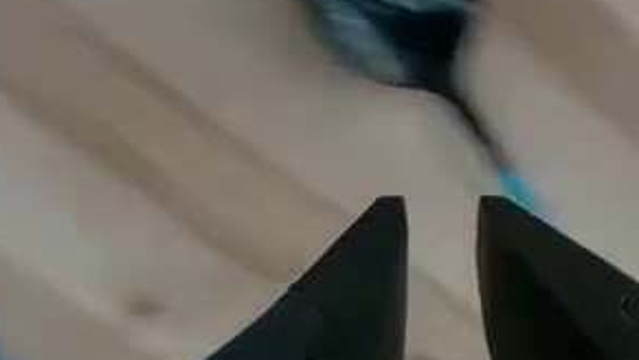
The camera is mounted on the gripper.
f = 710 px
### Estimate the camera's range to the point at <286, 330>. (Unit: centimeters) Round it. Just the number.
7

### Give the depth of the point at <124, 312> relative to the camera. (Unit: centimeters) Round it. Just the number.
18

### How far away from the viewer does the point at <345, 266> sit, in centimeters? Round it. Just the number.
8

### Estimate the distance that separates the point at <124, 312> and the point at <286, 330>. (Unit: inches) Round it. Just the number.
5

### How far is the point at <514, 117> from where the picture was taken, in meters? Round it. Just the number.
0.16

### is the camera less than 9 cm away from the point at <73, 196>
no

